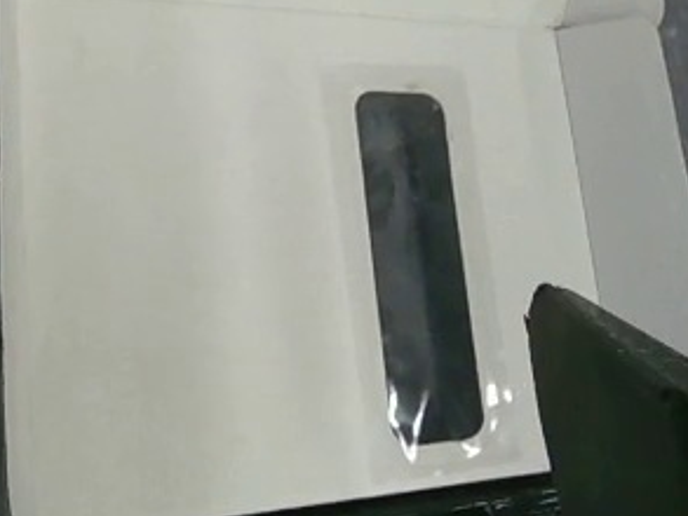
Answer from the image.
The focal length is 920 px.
How far off is the point at (344, 212) from whoever took this picture? Answer in cm. Use a full sentence.
Answer: In camera coordinates, the point at (344, 212) has a depth of 38.6 centimeters.
How far is the point at (109, 411) from me, looking through this camera? Answer in cm. Use a full sentence.
Answer: Seen from the camera, the point at (109, 411) lies at a depth of 32.8 centimeters.
Could you work out the distance between the point at (243, 263) and the point at (268, 439)? Answer in cm. Use a full sentence.
Answer: Taking depth into account, the point at (243, 263) and the point at (268, 439) are 6.8 centimeters apart.
Find the distance between the point at (639, 360) and the camera. Answer in cm. Use a full sentence.
Answer: Measured from the camera, the point at (639, 360) is 11.3 centimeters away.
From this vantage point, how far off is the point at (344, 174)? Answer in cm. Use a full sentence.
Answer: The point at (344, 174) has a depth from the camera of 39.0 centimeters.
